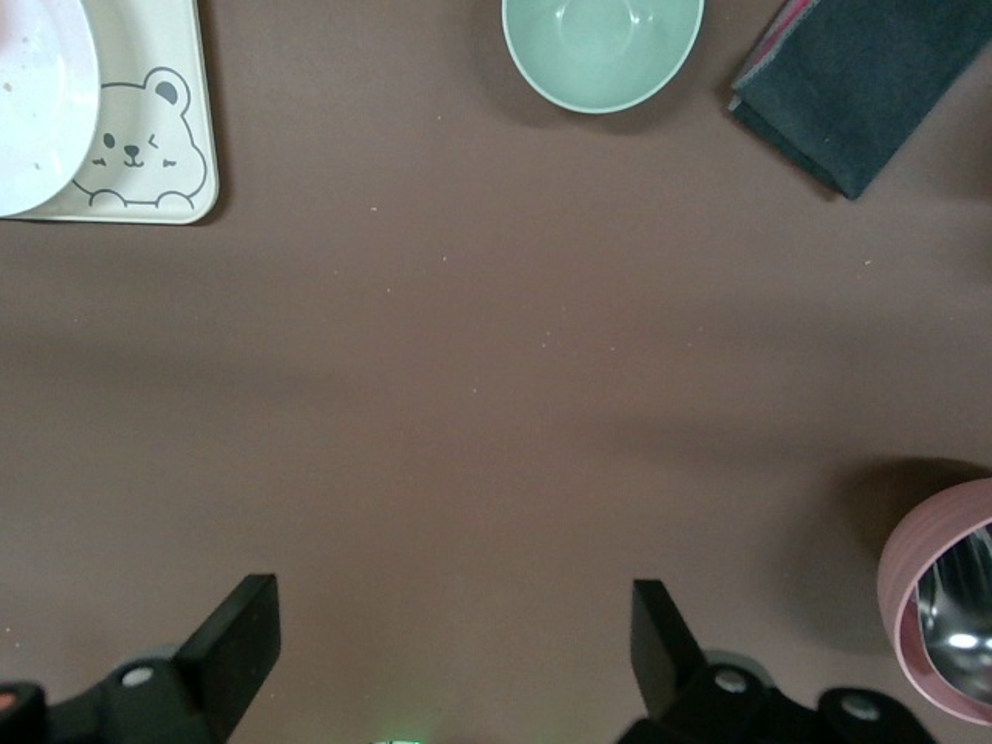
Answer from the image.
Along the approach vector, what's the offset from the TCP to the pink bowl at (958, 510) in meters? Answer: 0.252m
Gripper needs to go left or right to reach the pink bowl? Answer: Right
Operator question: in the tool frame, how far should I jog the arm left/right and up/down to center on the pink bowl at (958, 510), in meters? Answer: Right: 0.341m; down: 0.068m
